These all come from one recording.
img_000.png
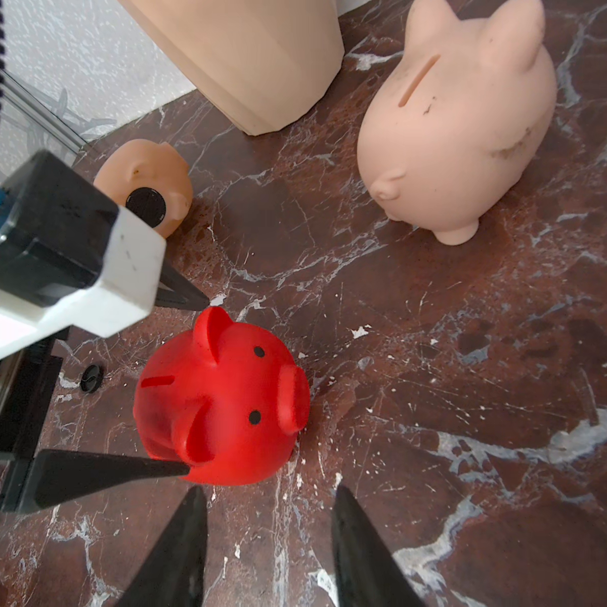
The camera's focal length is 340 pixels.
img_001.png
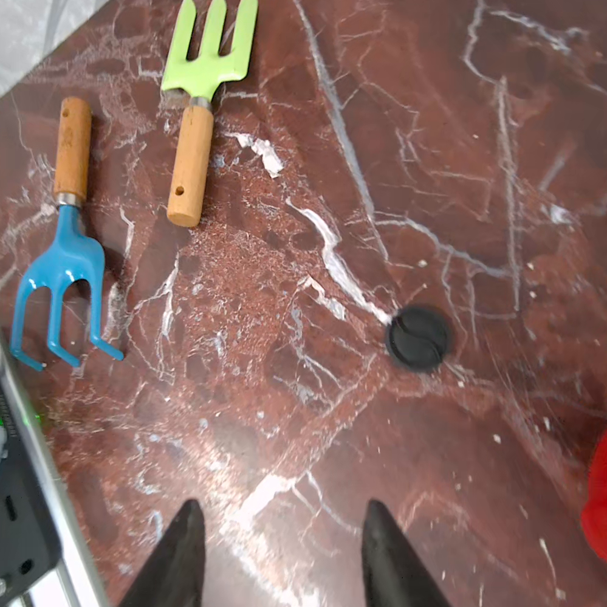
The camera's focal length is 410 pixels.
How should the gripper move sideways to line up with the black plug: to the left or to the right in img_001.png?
Right
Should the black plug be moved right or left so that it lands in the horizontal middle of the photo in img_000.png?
Right
